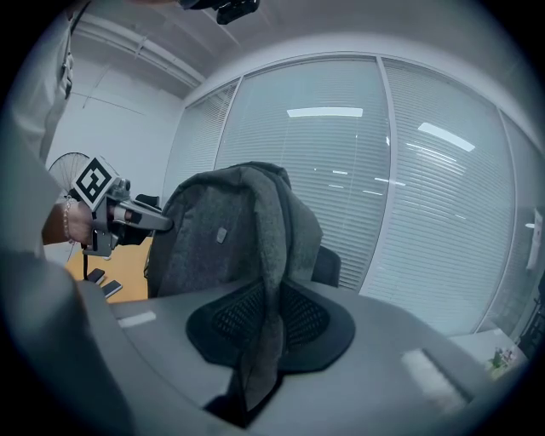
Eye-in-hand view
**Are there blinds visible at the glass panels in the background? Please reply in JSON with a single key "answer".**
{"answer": "yes"}

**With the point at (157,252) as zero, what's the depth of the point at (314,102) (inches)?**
15.5 in

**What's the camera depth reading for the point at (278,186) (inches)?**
4.9 in

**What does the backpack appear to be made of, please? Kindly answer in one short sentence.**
The backpack appears to be made of fabric.

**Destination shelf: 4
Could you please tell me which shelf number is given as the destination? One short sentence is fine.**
The destination is shelf 4.

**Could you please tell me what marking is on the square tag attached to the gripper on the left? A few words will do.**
Black-and-white square marker pattern

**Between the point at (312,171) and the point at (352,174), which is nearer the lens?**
the point at (352,174)

